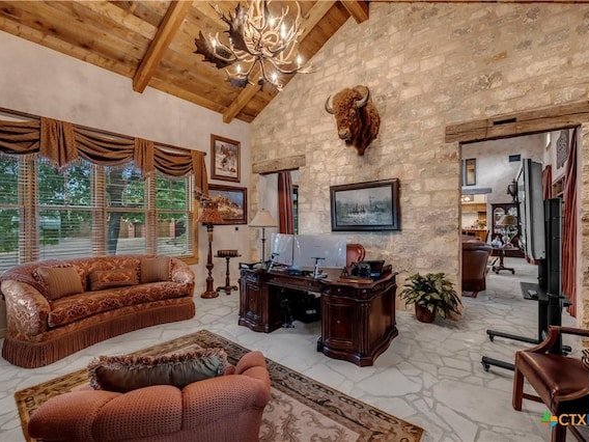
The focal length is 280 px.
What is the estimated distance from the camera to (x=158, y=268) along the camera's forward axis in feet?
13.6

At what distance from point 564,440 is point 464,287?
396 cm

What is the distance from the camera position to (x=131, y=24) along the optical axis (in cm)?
394

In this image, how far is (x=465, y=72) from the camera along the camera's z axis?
384 cm

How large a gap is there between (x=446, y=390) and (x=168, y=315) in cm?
332

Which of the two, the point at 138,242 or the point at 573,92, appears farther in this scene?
the point at 138,242

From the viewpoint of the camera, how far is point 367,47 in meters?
4.68

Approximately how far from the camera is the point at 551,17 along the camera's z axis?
331cm

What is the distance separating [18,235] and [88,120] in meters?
1.79

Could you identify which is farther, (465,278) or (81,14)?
(465,278)

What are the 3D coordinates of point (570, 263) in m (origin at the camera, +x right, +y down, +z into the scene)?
(3.93, 0.60, 3.97)

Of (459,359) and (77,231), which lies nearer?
(459,359)

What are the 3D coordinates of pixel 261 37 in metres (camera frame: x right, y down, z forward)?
(-0.32, -1.80, 2.77)

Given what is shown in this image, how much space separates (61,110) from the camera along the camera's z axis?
154 inches

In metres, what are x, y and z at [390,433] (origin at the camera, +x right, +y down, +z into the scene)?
(0.63, 1.38, 1.83)

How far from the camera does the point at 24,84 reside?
3615mm

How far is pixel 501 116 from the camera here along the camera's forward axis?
11.8 ft

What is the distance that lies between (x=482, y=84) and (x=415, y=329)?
3.33m

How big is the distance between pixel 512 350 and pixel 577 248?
1.55 m

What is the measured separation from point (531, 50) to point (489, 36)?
531 mm

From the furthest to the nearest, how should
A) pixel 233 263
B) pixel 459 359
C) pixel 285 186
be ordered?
pixel 285 186
pixel 233 263
pixel 459 359

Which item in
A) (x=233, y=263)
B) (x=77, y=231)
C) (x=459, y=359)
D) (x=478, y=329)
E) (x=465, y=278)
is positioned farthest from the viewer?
(x=233, y=263)

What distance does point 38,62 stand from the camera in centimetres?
373
